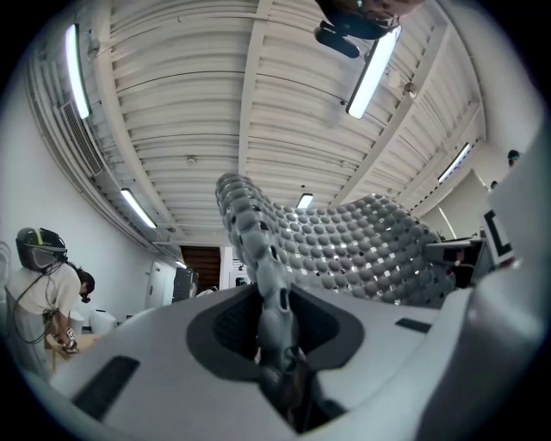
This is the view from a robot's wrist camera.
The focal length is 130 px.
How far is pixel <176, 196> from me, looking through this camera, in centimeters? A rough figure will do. 208 centimeters
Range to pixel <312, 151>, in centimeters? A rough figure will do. 167 centimeters
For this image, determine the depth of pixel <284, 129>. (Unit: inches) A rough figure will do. 55 inches
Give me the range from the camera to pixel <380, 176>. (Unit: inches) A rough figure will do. 83 inches
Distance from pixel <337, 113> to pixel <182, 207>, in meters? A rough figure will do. 3.07 meters
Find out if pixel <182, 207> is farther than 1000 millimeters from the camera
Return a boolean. True
